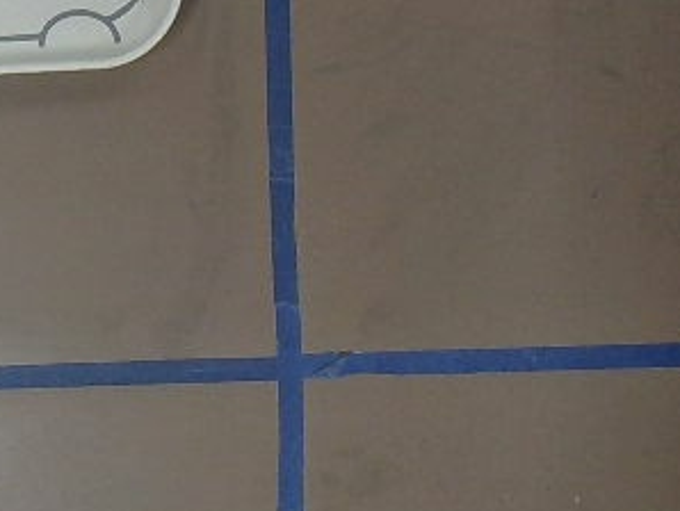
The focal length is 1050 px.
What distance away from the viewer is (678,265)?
17.44 inches

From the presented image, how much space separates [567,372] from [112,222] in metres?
0.20

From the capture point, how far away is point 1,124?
1.350 ft

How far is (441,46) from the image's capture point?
1.397ft

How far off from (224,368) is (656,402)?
17.7 centimetres

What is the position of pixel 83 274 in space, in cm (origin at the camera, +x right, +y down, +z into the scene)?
(-10.4, 0.8, 42.0)

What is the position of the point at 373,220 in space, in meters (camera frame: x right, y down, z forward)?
(0.013, -0.014, 0.430)

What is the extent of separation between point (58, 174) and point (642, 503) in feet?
0.91

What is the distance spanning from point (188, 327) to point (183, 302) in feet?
0.04

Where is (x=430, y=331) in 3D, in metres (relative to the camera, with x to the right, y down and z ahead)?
(0.036, 0.031, 0.436)

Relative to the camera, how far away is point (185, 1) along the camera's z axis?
0.41 metres

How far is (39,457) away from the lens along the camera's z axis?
1.395 feet

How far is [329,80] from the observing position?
1.387ft

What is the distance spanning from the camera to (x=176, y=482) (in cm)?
43.2

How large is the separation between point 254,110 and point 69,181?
79 millimetres

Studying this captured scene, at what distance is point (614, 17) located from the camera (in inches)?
16.98

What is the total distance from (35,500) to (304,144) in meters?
0.18

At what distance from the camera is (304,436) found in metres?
0.43
